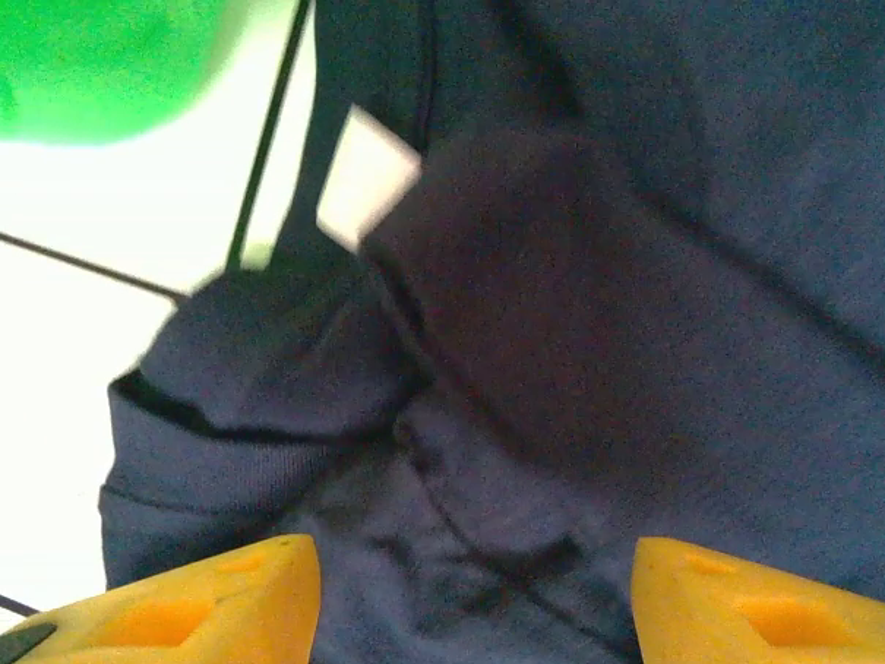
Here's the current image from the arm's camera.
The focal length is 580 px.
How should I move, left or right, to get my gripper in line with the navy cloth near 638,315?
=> right
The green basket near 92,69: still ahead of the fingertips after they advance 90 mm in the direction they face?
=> no
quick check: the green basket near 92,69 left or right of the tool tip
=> It's left for the green basket near 92,69.
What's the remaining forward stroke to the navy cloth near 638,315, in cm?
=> Still 5.6 cm.
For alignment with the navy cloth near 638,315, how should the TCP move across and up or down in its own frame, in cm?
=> Shift 3.8 cm right and 2.1 cm up.
